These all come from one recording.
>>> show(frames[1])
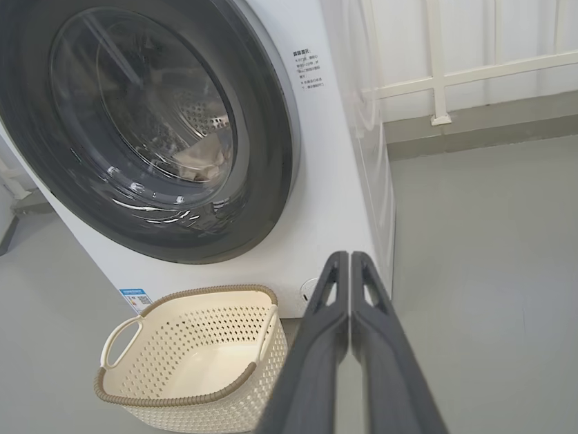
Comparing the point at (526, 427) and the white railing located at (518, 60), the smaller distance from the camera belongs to the point at (526, 427).
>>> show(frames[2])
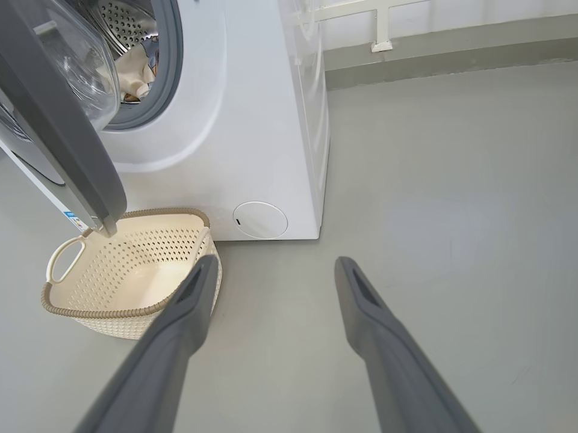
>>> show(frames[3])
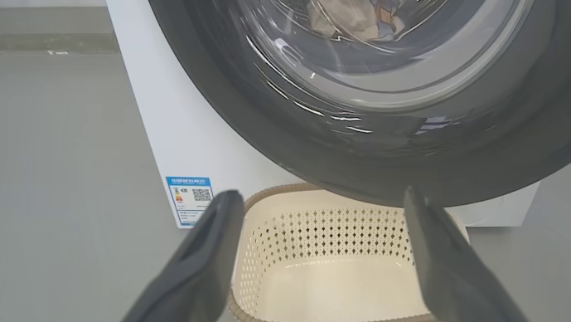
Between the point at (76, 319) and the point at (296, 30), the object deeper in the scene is the point at (76, 319).
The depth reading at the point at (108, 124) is ninety-four centimetres.
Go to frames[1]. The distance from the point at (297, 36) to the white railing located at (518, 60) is ninety-four centimetres.
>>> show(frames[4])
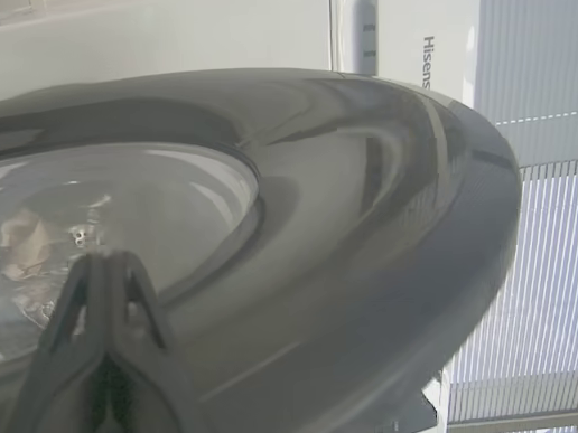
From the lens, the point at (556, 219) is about one hundred forty-eight centimetres away.
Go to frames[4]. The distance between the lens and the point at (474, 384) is one hundred sixty-six centimetres.
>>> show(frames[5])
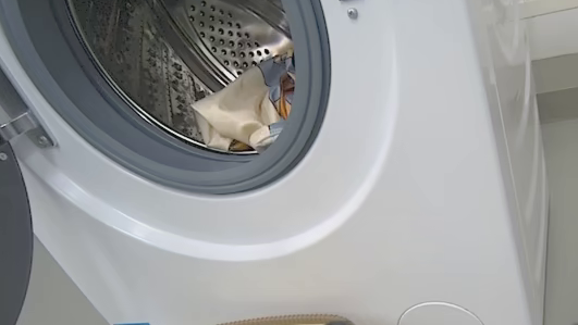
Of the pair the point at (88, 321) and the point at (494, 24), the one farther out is the point at (88, 321).
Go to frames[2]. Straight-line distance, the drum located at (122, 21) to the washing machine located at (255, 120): forty-seven centimetres.
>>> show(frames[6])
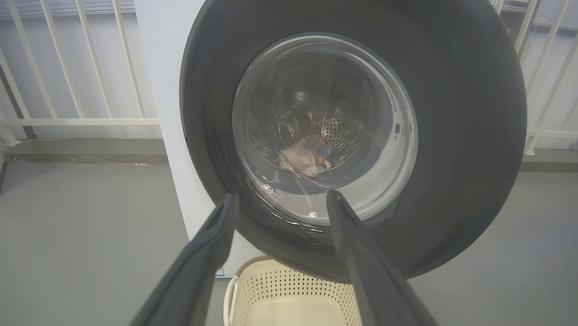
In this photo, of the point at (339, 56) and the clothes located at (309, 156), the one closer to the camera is the point at (339, 56).
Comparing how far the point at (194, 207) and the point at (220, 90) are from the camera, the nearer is the point at (220, 90).
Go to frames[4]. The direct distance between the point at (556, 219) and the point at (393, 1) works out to one hundred seventeen centimetres.
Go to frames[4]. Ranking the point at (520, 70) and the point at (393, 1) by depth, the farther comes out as the point at (520, 70).
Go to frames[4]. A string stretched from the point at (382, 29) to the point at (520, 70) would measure ninety-one centimetres.
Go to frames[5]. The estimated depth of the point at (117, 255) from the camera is sixty-eight centimetres.
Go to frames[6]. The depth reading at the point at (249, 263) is forty-nine centimetres.
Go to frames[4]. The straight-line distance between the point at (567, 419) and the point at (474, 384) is twenty-seven centimetres.
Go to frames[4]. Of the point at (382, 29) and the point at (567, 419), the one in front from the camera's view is the point at (382, 29).
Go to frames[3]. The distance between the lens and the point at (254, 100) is forty-six centimetres.
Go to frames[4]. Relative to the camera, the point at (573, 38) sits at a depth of one hundred twenty-five centimetres.
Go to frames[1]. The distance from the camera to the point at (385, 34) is ninety-eight centimetres.
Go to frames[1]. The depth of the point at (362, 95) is fifty-three centimetres.
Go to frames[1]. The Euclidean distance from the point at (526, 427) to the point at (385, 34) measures one hundred one centimetres.
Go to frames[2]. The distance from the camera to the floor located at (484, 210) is fifty-six centimetres.
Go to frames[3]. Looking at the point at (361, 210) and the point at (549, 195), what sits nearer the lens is the point at (361, 210).
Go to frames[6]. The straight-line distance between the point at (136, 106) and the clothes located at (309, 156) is ninety-seven centimetres.
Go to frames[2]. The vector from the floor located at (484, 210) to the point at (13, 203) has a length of one hundred thirty-nine centimetres.
